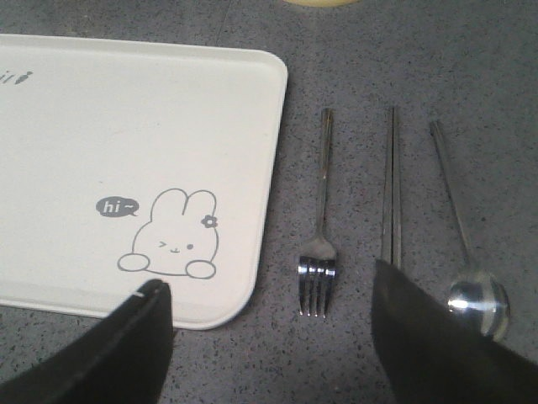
Without any mirroring error, which side of the gripper does the spoon at pixel column 472, row 287 show up on in the camera image, right or left? Answer: right
Trimming the image upward from its lower edge, which of the spoon at pixel column 472, row 287 or the chopsticks at pixel column 392, row 186 is the first to be trimmed off? Answer: the spoon
Would it be a mistake to describe the spoon at pixel column 472, row 287 as being to the left of the fork at pixel column 319, row 244 in this photo? Answer: yes
If a printed copy of the photo were rotated by 180 degrees twice, where would the chopsticks at pixel column 392, row 186 be, right or left? Answer: right
Taking rightward in the camera view as positive, is the sideways position of the chopsticks at pixel column 392, row 186 minus that of the gripper positive or negative? Answer: positive
